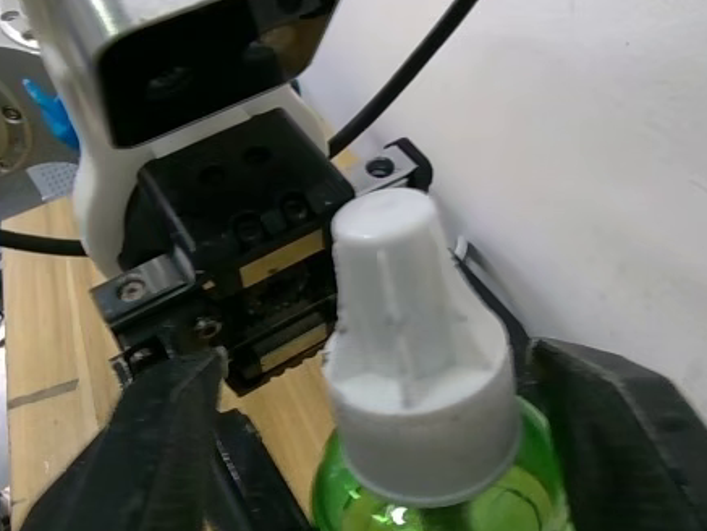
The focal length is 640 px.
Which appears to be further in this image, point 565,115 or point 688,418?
point 565,115

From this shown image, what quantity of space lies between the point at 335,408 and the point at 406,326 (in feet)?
0.064

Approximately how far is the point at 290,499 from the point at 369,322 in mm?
46

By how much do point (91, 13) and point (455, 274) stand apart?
58 millimetres

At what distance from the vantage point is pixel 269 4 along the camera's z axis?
0.311 ft

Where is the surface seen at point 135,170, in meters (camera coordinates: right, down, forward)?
(-0.044, -0.019, 0.129)

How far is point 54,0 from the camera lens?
8.5 cm

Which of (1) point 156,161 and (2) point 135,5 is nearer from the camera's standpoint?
(2) point 135,5

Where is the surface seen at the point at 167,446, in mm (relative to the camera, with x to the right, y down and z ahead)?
(-23, 22, 76)

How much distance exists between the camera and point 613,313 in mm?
324

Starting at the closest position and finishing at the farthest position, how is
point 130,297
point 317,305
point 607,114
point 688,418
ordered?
point 688,418 < point 130,297 < point 317,305 < point 607,114

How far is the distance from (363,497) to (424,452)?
2.0cm

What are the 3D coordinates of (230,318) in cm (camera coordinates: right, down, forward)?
(-2.6, 1.1, 13.3)

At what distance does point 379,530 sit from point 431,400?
0.090ft

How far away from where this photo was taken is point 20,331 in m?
0.449

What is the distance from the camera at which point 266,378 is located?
0.153 meters

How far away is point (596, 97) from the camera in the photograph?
27.5 centimetres

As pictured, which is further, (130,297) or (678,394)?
(130,297)

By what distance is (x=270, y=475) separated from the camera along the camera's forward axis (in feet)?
0.366

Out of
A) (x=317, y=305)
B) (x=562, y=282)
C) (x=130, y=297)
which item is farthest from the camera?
(x=562, y=282)

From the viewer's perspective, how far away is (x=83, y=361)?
417 mm

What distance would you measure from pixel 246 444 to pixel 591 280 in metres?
0.260

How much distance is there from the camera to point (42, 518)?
0.211 feet
